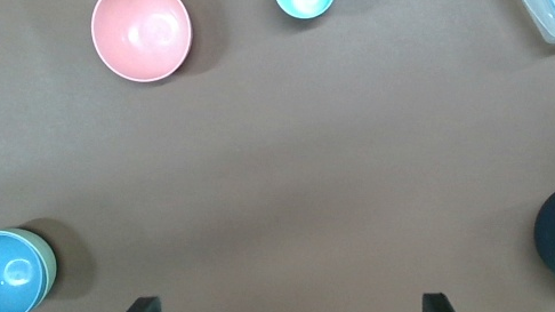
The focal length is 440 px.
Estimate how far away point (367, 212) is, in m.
0.66
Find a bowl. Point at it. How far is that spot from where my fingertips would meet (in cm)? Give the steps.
Where the fingertips would meet: pixel (294, 299), depth ≈ 16.4 cm
Bowl: pixel (142, 25), depth ≈ 62.6 cm
Forward = object depth − fingertip depth = 62.6 − 16.4 = 46.2 cm
Right of the fingertips ≈ -24.7 cm
Down from the fingertips ≈ -22.1 cm
Straight-line distance = √(forward² + right² + down²) = √(46.2² + (-24.7)² + (-22.1)²) = 56.9 cm
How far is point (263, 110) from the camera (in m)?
0.65
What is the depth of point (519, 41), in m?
0.61
